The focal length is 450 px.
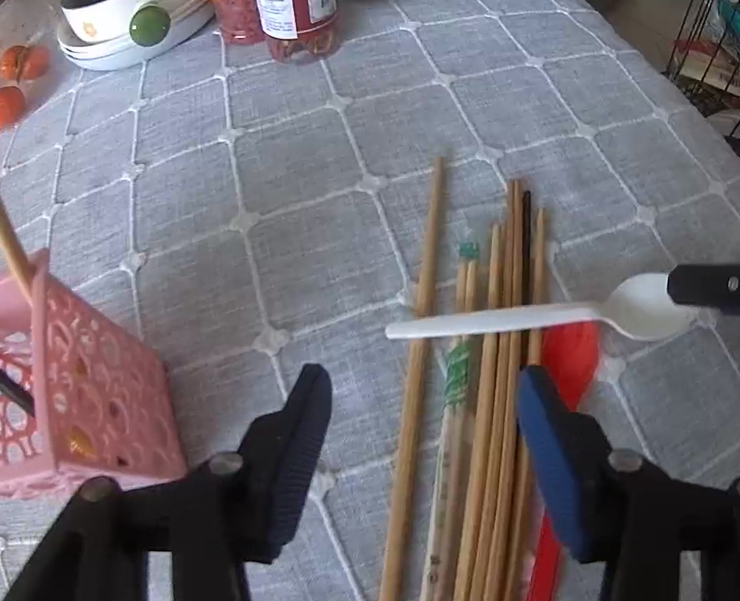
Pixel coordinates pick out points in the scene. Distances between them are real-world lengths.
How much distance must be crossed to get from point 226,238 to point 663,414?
0.24 meters

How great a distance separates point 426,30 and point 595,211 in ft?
0.63

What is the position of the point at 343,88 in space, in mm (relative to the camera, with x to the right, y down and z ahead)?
(-20, -140, 277)

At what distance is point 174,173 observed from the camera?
25.8cm

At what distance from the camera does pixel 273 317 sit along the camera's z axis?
21.7 centimetres

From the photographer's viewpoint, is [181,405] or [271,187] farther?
[271,187]

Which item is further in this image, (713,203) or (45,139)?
(45,139)

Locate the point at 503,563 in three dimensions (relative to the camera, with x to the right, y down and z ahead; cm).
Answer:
(5.0, 10.8, 15.5)

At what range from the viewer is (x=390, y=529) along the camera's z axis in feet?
0.56

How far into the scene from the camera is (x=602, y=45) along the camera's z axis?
281 mm

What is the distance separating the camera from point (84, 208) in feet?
0.83

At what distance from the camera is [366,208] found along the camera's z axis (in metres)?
0.24

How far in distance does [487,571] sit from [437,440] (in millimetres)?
63

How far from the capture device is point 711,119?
0.34 m

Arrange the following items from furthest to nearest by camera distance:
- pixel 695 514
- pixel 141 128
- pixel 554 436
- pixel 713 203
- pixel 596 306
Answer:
1. pixel 141 128
2. pixel 713 203
3. pixel 596 306
4. pixel 554 436
5. pixel 695 514

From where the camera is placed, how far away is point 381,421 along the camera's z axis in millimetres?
194

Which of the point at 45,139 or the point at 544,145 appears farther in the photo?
the point at 45,139

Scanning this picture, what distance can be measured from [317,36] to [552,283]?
0.744 ft

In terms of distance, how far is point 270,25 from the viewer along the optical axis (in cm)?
26.3

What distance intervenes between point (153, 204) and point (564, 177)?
24.6 centimetres

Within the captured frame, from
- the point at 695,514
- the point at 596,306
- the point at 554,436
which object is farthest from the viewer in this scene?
the point at 596,306

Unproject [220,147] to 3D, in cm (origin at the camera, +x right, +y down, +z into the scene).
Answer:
(-9.6, -9.4, 26.3)

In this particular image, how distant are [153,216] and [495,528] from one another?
0.24m
